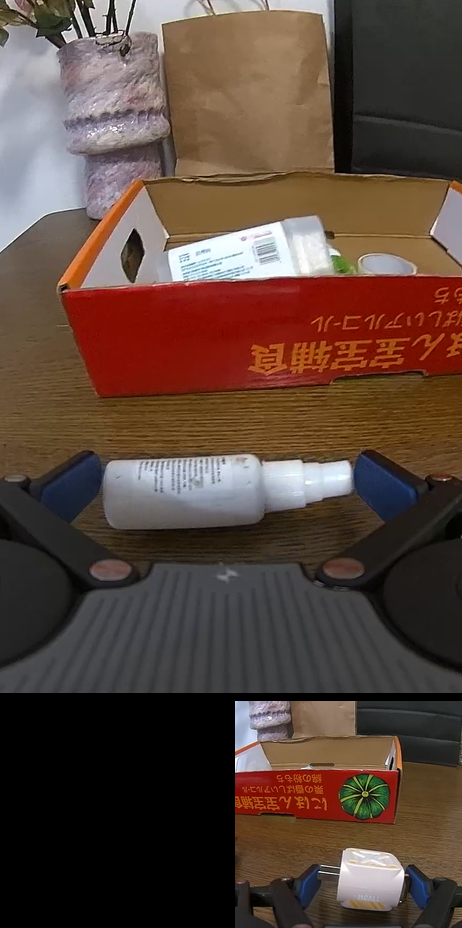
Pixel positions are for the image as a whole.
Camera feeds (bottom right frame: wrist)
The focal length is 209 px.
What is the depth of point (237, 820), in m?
0.268
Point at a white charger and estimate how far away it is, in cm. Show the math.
Location: (369, 879)
Opposite edges: (318, 874), (403, 884)
Size in the image = sqrt((403 - 318)**2 + (884 - 874)**2) = 86 px
Real size ~ 5.1 cm
Depth = focal length * real size / size in the image = 209 * 5.1 / 86 = 12.4 cm
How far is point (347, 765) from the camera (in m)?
0.452
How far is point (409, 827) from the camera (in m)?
0.254
